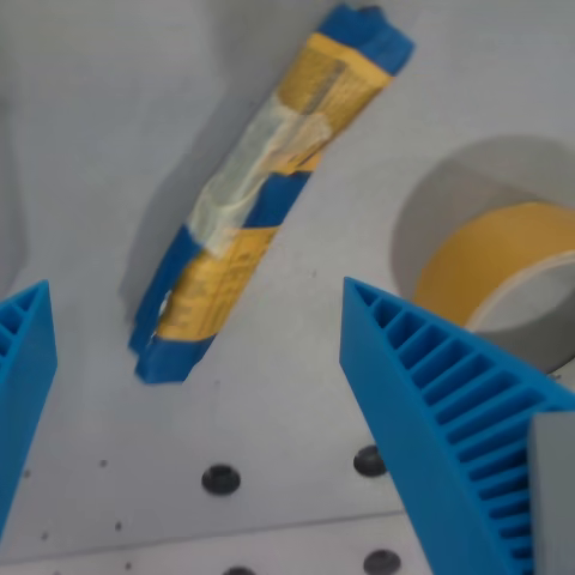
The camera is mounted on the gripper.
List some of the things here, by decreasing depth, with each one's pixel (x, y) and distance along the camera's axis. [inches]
- yellow tape roll: [496, 252], 10.3 in
- blue and yellow packet: [352, 55], 9.2 in

